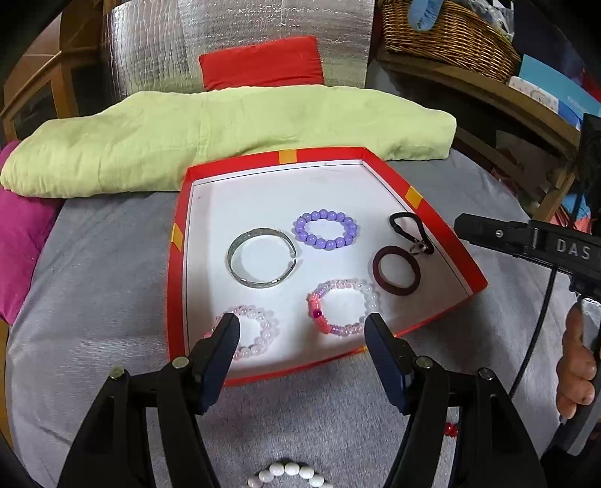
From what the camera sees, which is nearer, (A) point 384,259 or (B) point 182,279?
(B) point 182,279

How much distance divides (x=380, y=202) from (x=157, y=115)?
357mm

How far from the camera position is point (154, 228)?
237 mm

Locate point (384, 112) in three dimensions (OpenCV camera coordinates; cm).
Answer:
(14.7, -25.4, 32.7)

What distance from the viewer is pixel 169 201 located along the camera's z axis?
269 mm

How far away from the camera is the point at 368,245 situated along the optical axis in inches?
8.54

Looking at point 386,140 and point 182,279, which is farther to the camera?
point 386,140

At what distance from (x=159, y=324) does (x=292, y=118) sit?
0.322 metres

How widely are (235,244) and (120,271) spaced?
138mm

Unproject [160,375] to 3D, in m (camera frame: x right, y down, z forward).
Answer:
(-0.050, 0.042, 0.063)

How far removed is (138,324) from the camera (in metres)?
0.162

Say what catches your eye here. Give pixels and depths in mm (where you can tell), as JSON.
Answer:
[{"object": "light green folded cloth", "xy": [210, 139], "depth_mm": 256}, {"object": "wicker basket", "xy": [447, 38]}, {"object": "purple bead bracelet", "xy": [325, 229]}, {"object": "white floor", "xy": [210, 262], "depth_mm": 203}, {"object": "pale pink bead bracelet", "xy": [250, 334]}, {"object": "red cushion", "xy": [263, 64], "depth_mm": 544}]

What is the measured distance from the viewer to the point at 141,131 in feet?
0.737

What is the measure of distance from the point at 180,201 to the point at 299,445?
251 mm

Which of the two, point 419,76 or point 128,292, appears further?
point 419,76

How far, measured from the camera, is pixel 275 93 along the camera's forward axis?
30.8 centimetres

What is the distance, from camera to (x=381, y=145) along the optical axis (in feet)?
1.060

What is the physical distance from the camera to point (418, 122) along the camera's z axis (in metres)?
0.322
